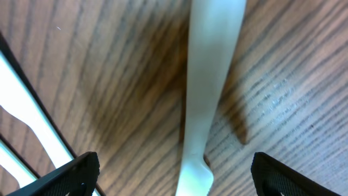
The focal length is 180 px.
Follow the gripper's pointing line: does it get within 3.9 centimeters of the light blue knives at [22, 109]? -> No
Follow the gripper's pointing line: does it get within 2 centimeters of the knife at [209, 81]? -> No
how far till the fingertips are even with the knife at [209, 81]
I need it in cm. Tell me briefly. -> The axial distance from the jaws to the knife at [209, 81] is 1.5 centimeters.
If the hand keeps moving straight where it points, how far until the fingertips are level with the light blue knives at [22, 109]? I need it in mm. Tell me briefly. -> The approach-axis offset between the TCP and the light blue knives at [22, 109] is 21 millimeters.
